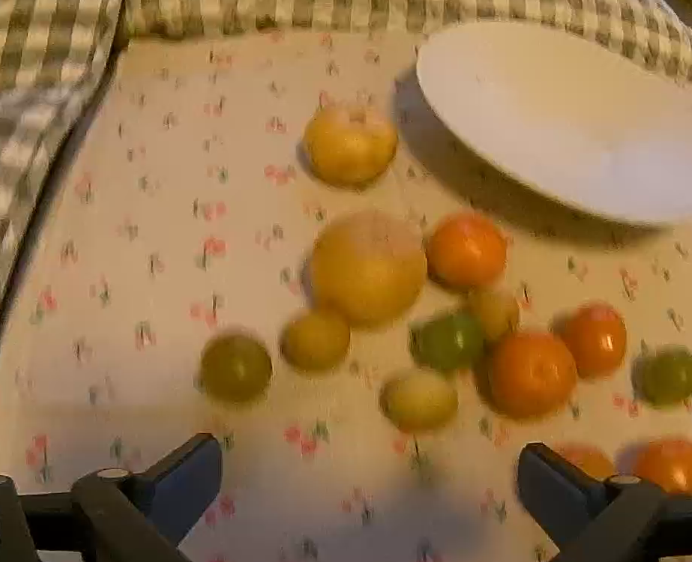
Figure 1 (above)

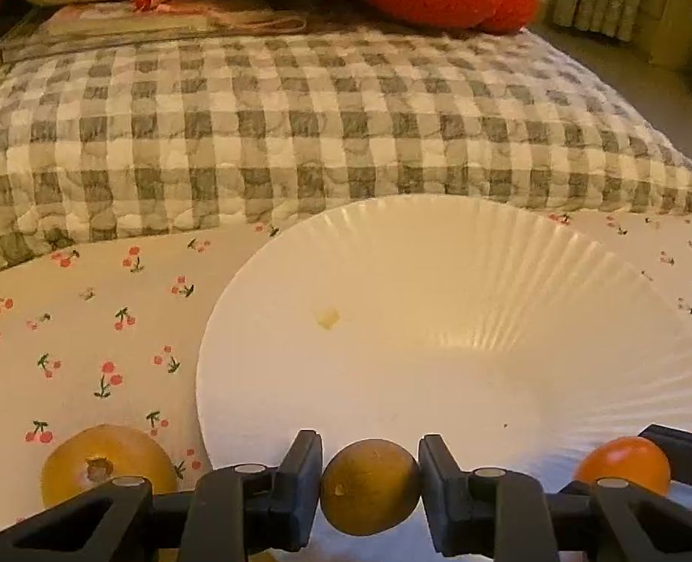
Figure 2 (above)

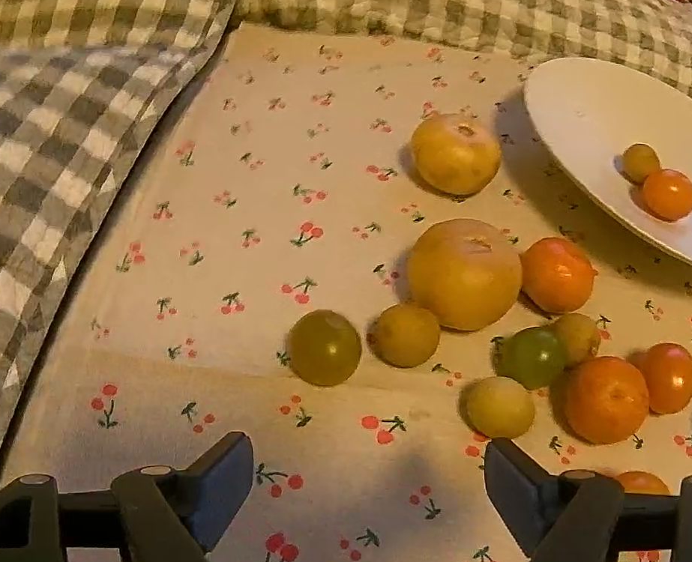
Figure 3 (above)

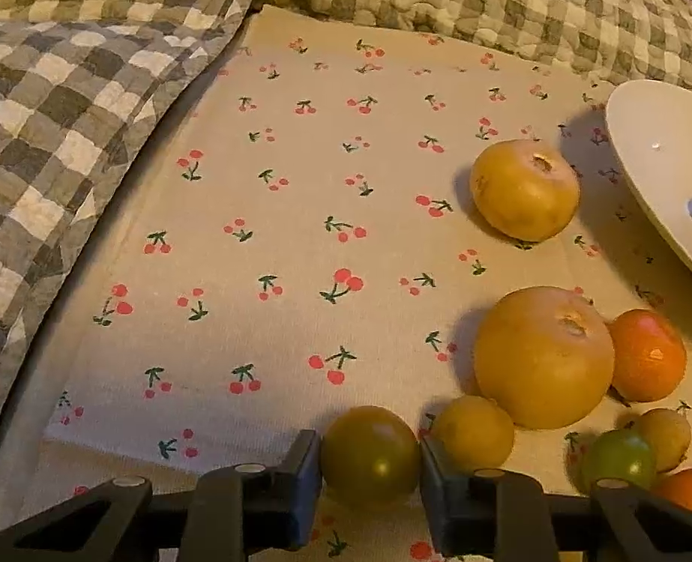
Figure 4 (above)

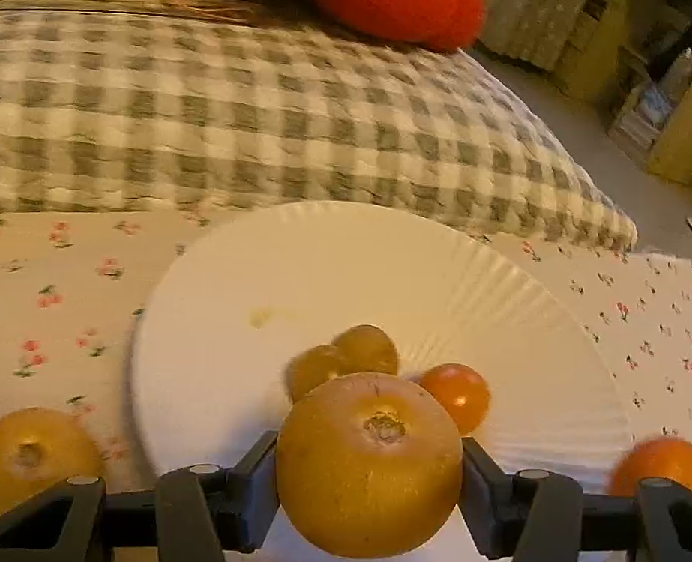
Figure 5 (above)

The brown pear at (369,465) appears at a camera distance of 12.1 centimeters.
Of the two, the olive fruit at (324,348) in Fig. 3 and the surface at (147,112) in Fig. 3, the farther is the surface at (147,112) in Fig. 3.
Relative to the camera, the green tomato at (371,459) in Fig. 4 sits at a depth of 14.5 centimeters.
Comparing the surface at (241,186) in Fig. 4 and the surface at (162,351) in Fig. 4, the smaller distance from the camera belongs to the surface at (162,351) in Fig. 4.
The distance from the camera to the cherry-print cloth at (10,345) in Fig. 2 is 24.5 centimeters.
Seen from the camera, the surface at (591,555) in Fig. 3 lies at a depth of 6.5 centimeters.
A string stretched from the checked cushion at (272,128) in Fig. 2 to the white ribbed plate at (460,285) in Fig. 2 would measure 14.1 centimeters.
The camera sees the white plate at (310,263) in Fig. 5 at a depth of 26.8 centimeters.
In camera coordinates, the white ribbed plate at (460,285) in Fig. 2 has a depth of 26.7 centimeters.
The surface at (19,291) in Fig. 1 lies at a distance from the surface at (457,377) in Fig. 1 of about 21.8 centimeters.
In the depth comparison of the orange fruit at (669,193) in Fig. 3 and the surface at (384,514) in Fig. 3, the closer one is the surface at (384,514) in Fig. 3.
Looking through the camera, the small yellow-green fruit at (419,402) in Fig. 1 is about 21.4 centimeters away.
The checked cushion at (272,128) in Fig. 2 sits 31.3 centimeters from the camera.
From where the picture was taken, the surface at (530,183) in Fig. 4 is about 23.0 centimeters away.
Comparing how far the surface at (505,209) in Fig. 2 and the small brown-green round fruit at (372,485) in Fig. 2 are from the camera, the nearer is the small brown-green round fruit at (372,485) in Fig. 2.
